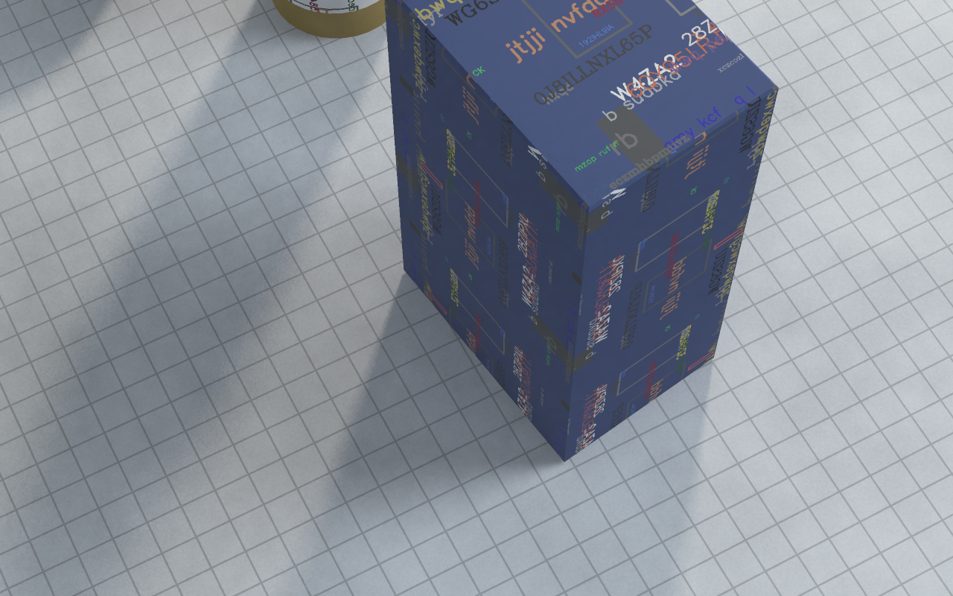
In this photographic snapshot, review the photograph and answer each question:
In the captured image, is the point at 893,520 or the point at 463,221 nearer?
the point at 463,221

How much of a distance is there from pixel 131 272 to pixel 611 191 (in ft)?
0.75

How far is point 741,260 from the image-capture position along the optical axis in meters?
0.65

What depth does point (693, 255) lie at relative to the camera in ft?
1.79

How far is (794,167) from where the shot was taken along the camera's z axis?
665 millimetres

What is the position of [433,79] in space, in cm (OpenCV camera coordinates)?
(-1.2, -5.9, 51.6)

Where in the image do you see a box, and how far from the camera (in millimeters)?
(575, 191), 476 millimeters

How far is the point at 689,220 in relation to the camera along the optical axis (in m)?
0.52

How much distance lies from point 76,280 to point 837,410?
258mm

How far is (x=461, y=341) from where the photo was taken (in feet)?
2.08

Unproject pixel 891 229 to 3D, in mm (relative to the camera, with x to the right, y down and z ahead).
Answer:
(143, -24, 653)

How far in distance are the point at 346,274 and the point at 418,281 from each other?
0.084 feet

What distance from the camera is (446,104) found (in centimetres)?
51.8

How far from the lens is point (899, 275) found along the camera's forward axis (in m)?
0.65

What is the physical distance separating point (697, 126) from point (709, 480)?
6.34 inches

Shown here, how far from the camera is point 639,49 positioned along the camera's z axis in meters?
0.50

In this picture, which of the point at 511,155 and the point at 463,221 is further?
the point at 463,221

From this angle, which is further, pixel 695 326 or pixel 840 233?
pixel 840 233
